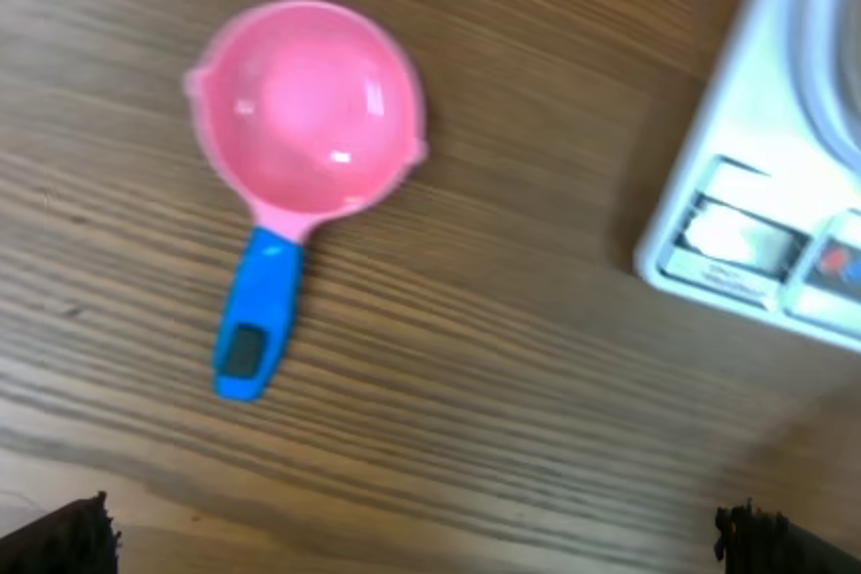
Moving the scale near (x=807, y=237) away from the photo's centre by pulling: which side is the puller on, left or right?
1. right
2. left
1.
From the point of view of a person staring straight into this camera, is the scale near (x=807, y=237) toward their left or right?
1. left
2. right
1.
